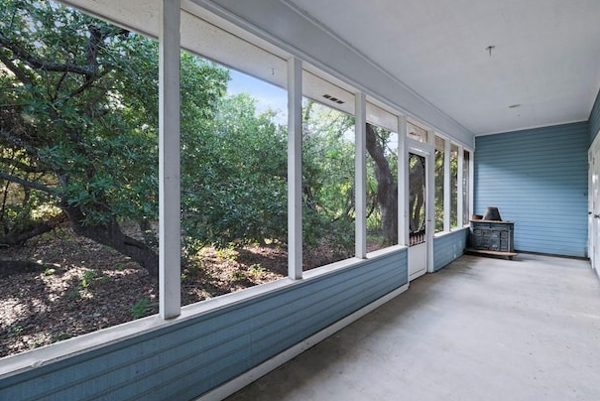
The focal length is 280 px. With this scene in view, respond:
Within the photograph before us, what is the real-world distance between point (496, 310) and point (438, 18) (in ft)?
10.4

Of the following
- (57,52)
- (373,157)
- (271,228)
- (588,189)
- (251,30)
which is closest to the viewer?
(57,52)

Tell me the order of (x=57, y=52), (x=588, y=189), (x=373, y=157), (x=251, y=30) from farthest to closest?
(x=588, y=189)
(x=373, y=157)
(x=251, y=30)
(x=57, y=52)

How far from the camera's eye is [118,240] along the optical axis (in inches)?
65.8

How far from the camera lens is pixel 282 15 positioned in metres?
2.26

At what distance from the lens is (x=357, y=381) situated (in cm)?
201

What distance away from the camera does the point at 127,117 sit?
69.2 inches

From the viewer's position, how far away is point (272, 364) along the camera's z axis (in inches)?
85.5

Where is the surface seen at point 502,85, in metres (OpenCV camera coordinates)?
(2.91, -1.64, 3.99)

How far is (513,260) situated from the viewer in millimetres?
5782

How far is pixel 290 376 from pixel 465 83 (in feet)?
13.9

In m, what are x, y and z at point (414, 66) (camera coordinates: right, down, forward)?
(1.41, -1.64, 3.45)

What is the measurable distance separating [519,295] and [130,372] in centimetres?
446

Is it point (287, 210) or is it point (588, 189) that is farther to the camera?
point (588, 189)

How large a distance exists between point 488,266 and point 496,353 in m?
3.56

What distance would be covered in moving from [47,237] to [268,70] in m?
1.95

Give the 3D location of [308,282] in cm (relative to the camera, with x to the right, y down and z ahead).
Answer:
(8, 71, 245)

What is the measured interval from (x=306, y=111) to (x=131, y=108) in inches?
76.3

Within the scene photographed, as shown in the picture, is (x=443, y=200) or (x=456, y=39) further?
(x=443, y=200)

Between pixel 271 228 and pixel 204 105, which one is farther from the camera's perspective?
pixel 271 228

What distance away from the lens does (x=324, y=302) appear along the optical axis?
264cm

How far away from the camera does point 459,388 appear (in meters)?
1.92

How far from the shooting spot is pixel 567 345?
8.04 feet
